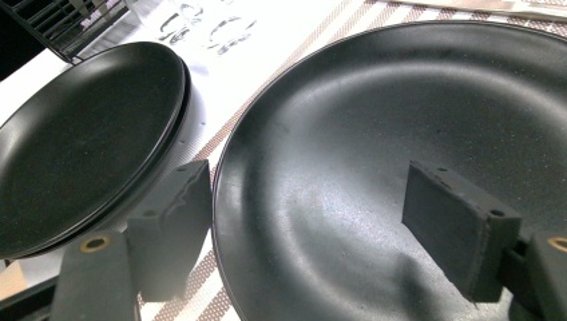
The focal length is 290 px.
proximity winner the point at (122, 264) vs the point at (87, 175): The point at (122, 264)
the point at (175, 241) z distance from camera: 2.9 in
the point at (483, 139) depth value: 6.0 in
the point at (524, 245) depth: 2.7 in
